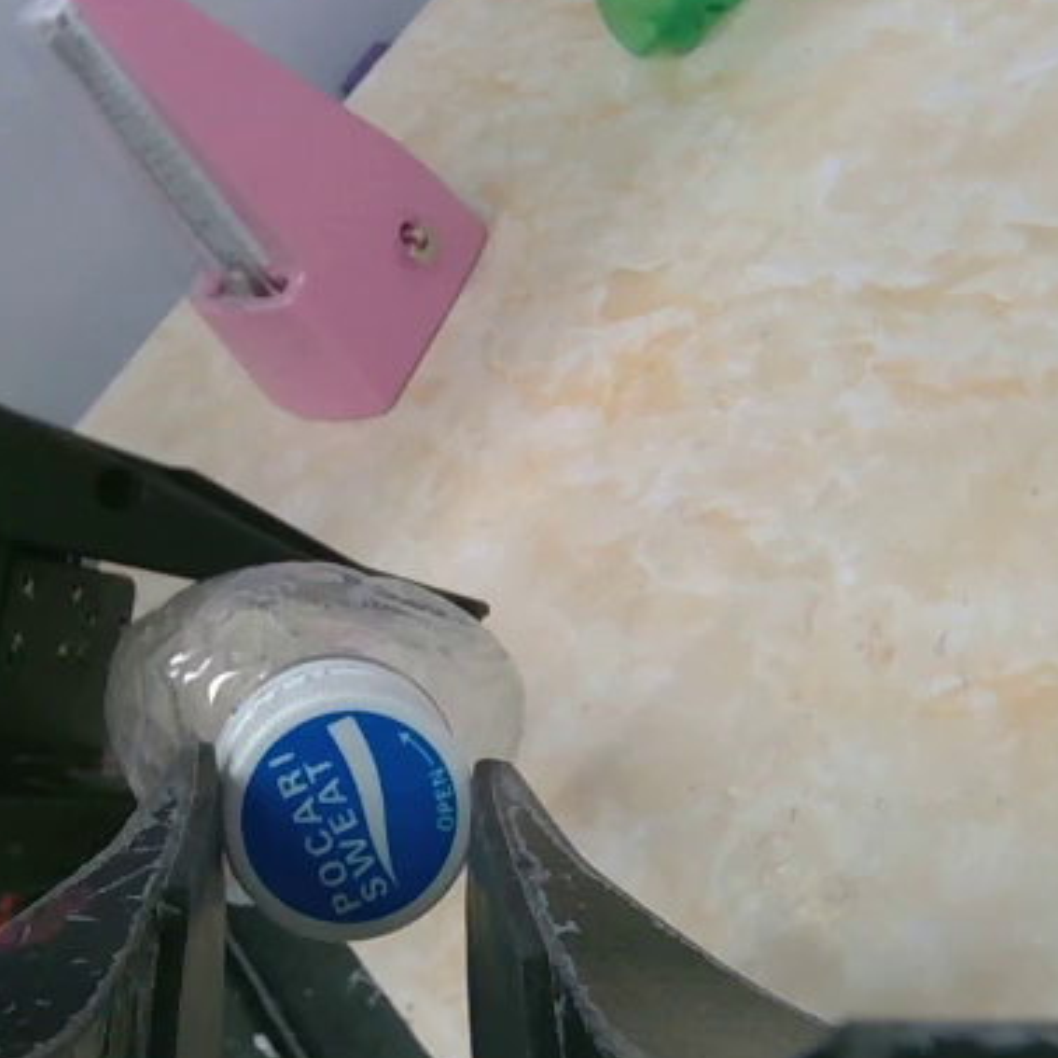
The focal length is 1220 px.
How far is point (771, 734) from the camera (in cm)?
33.4
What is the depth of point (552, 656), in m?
0.397
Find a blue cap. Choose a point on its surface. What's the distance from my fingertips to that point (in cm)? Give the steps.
Where the fingertips would meet: at (360, 783), depth ≈ 14.9 cm
Blue cap: at (348, 810), depth ≈ 13.8 cm
Forward = object depth - fingertip depth = 13.8 - 14.9 = -1.1 cm
Right of the fingertips ≈ -0.1 cm
Down from the fingertips ≈ 0.2 cm
Straight-line distance = √(forward² + right² + down²) = √((-1.1)² + (-0.1)² + 0.2²) = 1.1 cm
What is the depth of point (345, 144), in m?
0.495
